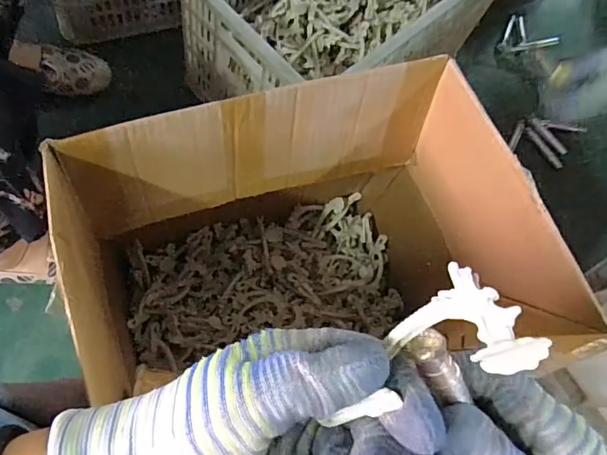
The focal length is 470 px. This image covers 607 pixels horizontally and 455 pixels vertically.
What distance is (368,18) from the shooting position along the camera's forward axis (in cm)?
78.4

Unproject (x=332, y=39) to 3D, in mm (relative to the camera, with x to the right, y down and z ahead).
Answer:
(42, -297, 762)

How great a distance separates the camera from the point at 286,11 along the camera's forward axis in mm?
747

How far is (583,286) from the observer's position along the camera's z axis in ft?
1.372

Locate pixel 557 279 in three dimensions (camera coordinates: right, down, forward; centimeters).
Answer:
(20.5, 4.3, 43.5)

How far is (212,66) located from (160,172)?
1.182 ft

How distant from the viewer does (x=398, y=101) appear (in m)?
0.499

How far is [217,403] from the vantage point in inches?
7.21

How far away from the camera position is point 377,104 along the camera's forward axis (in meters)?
0.489

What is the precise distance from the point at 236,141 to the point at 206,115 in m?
0.049

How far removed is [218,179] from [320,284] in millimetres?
243

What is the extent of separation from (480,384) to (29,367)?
0.670m

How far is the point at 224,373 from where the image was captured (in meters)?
0.192

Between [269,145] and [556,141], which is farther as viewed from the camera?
[556,141]

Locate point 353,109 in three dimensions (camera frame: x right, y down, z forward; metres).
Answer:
(0.047, -0.118, 0.483)

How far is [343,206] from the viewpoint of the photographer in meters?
0.727

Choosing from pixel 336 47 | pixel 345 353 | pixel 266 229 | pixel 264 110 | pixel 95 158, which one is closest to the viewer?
pixel 345 353

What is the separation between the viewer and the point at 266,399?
183mm

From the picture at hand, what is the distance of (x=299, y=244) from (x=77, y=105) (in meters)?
0.491

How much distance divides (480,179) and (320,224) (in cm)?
29.7

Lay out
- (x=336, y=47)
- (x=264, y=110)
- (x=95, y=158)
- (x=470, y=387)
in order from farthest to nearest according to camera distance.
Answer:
(x=336, y=47) → (x=264, y=110) → (x=95, y=158) → (x=470, y=387)

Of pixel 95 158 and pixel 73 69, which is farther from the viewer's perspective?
pixel 73 69

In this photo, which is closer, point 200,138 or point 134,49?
point 200,138
